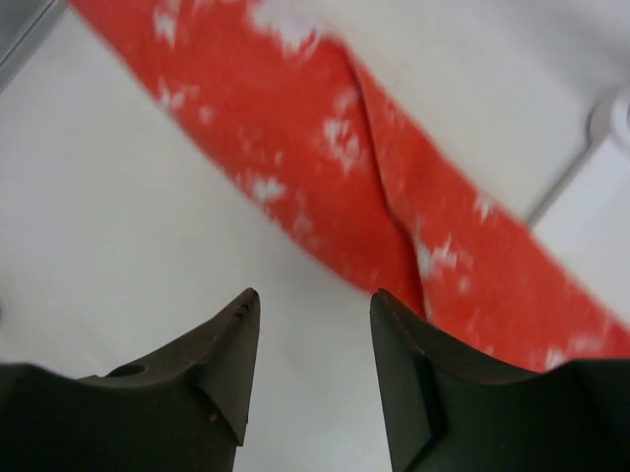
| the point at column 121, row 129 depth from viewpoint (inches) | 15 |
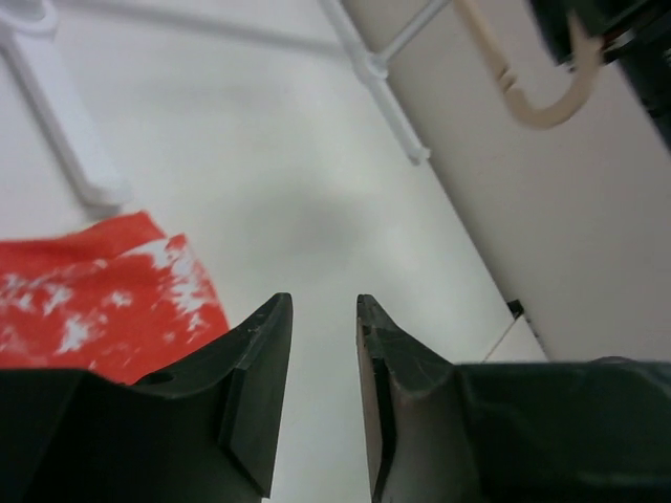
| the point at column 334, row 118 depth from viewpoint (inches) | 24 |
